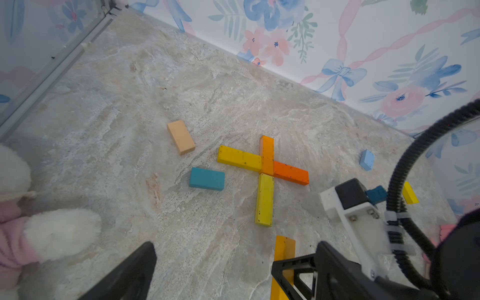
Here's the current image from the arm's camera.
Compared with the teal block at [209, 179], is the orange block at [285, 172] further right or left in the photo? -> right
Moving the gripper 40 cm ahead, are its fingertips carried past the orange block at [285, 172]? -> yes
